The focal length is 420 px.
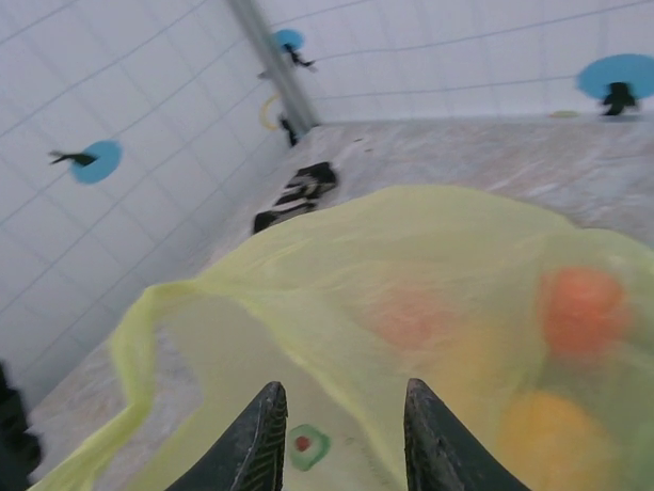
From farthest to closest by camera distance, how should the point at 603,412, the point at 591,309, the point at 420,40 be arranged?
the point at 420,40 → the point at 591,309 → the point at 603,412

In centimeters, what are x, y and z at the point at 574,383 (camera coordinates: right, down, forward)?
(15.3, 8.6, 25.2)

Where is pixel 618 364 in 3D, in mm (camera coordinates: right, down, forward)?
(179, 73, 249)

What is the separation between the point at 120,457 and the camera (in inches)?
18.12

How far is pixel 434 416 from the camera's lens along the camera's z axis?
0.237ft

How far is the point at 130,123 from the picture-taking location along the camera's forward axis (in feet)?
2.223

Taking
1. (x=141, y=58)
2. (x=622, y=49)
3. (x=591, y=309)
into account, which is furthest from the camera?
(x=141, y=58)

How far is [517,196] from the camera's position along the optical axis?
461 mm

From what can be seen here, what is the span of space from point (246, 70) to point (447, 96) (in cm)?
38.6

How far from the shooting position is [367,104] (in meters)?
0.771

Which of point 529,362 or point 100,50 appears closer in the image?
point 529,362

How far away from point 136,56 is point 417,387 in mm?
741

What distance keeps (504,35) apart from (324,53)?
32.4 centimetres

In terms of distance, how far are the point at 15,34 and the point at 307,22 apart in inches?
16.66

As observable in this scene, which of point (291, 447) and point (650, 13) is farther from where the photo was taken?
point (650, 13)

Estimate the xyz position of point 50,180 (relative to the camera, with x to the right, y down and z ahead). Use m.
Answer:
(-0.406, -0.095, 0.616)

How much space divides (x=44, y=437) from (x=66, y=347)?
15.6 cm

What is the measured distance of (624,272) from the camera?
28.2 cm

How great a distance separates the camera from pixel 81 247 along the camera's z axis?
66.0cm

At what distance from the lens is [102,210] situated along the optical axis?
67.2cm

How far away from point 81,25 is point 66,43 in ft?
0.116

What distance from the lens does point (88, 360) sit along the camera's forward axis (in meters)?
0.631

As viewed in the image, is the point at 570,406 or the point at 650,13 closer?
the point at 570,406
